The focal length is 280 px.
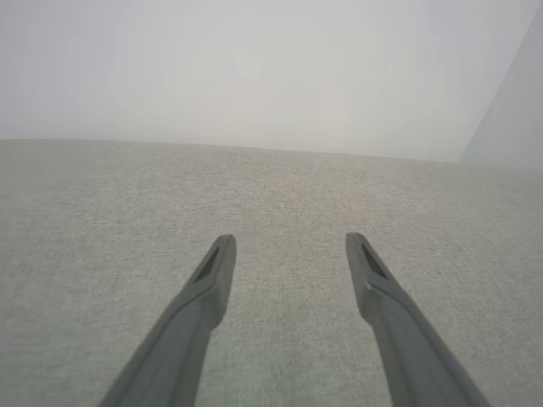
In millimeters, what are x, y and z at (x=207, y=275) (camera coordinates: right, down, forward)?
(-19, 22, 89)

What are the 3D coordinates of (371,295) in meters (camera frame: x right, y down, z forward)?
(0.028, 0.026, 0.076)

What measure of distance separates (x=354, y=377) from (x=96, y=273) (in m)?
0.178

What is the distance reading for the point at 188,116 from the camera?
20.52 inches

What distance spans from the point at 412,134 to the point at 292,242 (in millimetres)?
529

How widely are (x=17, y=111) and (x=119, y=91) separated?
16.8 cm

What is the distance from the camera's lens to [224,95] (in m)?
0.510

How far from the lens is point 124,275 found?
0.649 feet

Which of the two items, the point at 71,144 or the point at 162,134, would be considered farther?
the point at 162,134

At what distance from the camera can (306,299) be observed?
19.1 cm

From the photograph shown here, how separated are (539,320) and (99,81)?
63.0 cm

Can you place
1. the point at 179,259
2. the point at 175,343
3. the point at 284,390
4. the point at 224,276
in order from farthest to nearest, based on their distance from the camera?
the point at 179,259
the point at 284,390
the point at 224,276
the point at 175,343

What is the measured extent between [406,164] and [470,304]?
25.1 centimetres

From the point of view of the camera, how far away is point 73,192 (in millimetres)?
271

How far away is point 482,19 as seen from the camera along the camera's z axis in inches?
19.19

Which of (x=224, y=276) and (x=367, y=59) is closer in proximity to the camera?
(x=224, y=276)

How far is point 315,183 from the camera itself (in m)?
0.316

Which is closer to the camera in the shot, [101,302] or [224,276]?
[224,276]

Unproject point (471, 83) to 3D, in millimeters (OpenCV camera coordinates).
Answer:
(442, -267, 566)

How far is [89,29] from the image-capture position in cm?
42.5

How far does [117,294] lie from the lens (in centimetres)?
18.7

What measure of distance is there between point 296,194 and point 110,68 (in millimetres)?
391

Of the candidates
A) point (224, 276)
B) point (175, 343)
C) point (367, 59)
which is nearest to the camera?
point (175, 343)
